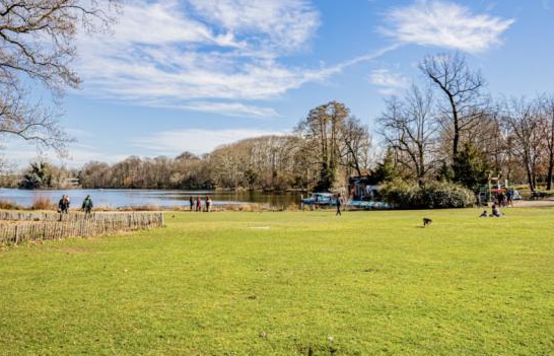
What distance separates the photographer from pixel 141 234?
74.8 feet

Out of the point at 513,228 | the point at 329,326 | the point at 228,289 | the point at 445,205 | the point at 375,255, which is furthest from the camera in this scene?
the point at 445,205

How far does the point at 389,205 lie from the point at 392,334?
41.5 metres

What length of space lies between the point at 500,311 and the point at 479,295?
1.09m

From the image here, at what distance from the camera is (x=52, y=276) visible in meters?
12.2

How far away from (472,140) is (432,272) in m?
50.9

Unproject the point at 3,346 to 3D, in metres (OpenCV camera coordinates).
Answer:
(-4.18, 2.58, 7.07)

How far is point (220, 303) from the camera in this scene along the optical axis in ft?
29.7

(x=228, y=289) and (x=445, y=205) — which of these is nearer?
(x=228, y=289)

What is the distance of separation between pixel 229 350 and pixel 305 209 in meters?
45.7

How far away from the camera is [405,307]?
27.6 ft

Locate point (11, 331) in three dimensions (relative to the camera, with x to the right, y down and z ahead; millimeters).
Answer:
(-4460, 2578, 7766)

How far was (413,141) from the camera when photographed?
60114 millimetres

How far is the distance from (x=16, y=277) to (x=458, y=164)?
4470cm

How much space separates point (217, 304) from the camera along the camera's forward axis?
8.99 metres

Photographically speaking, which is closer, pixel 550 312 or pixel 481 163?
pixel 550 312

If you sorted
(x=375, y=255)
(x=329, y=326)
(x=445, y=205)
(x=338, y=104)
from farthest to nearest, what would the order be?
(x=338, y=104)
(x=445, y=205)
(x=375, y=255)
(x=329, y=326)

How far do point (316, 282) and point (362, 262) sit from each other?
306 cm

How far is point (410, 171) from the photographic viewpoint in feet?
218

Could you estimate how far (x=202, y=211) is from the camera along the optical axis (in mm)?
47972

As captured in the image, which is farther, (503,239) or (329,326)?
(503,239)

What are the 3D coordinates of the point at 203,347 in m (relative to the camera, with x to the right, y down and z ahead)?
(-1.10, 2.56, 6.81)

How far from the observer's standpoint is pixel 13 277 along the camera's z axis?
12.1 meters
